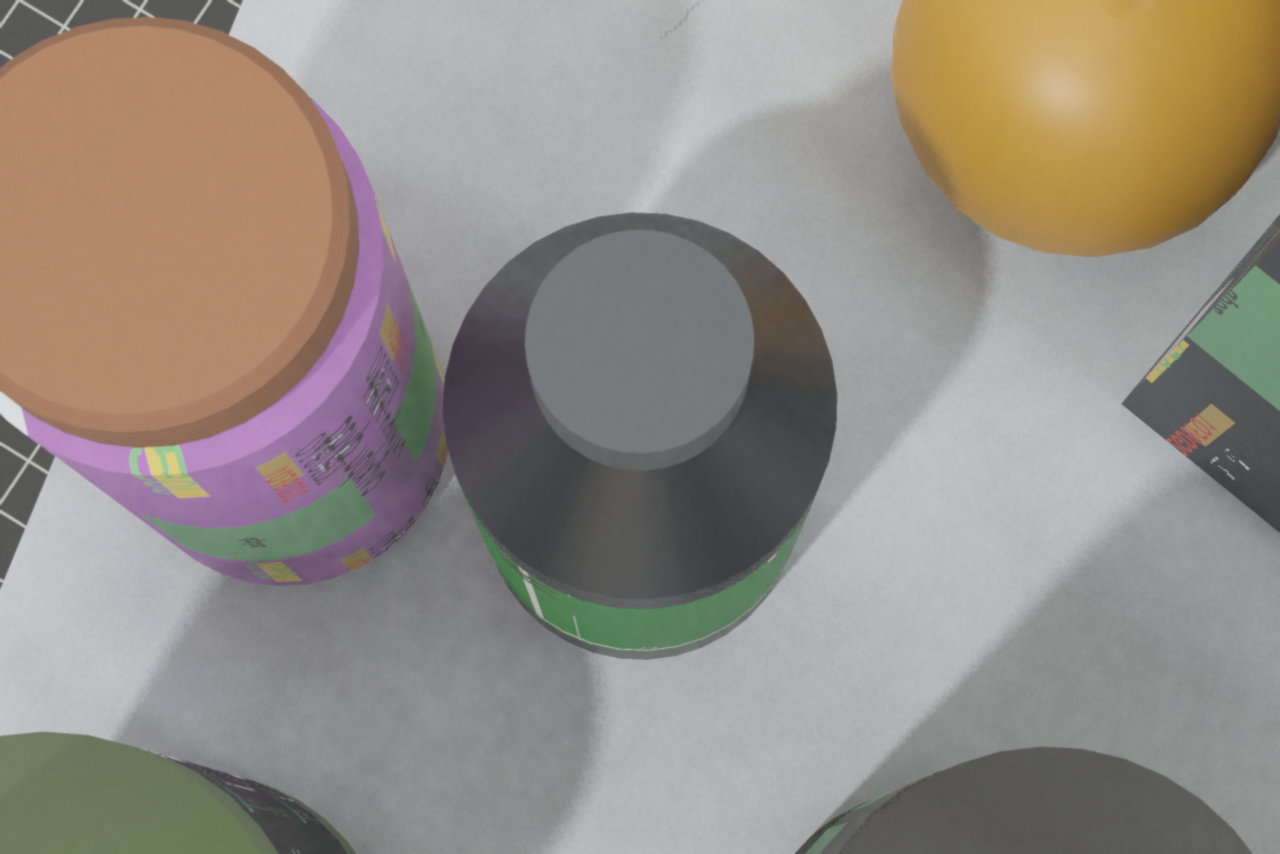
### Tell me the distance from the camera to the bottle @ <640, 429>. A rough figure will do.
309 millimetres from the camera.

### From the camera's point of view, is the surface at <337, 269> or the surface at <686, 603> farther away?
Farther: the surface at <686, 603>

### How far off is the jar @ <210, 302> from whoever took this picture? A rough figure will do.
Approximately 302 millimetres.

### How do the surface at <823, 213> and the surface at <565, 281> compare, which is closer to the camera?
The surface at <565, 281>, I think.

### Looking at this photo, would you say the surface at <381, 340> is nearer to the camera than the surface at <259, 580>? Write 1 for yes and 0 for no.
1

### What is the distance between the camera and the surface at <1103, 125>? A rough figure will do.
The surface at <1103, 125> sits about 393 millimetres away.

